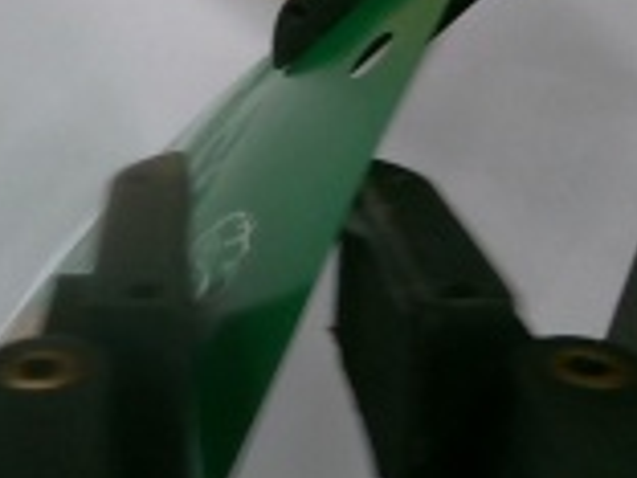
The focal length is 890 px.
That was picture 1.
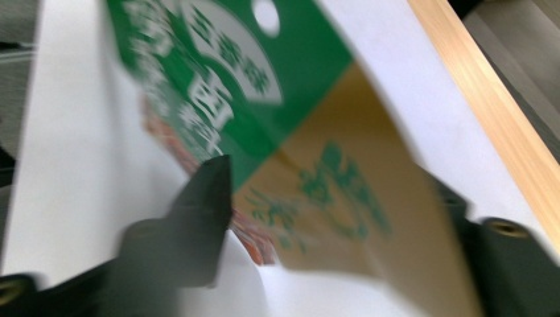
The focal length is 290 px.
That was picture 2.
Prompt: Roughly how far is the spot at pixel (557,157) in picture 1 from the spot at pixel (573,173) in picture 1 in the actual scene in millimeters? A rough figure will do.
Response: 11 millimetres

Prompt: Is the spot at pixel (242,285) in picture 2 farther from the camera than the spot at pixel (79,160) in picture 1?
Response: no

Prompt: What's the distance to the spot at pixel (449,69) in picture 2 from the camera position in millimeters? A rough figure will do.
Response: 372 millimetres

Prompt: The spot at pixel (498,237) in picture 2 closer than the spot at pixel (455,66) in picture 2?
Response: yes

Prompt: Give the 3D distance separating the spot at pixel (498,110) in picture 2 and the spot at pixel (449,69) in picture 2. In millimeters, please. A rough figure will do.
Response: 77 millimetres

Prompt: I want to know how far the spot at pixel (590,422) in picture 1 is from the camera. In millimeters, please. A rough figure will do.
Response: 70 millimetres

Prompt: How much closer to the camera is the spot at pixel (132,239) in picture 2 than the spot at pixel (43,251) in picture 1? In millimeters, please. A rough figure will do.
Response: 258 millimetres

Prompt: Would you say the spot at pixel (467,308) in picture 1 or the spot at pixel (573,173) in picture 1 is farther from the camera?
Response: the spot at pixel (573,173) in picture 1

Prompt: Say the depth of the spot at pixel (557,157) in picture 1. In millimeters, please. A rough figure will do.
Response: 447 millimetres

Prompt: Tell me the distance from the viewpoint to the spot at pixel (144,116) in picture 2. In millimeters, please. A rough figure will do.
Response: 301 millimetres

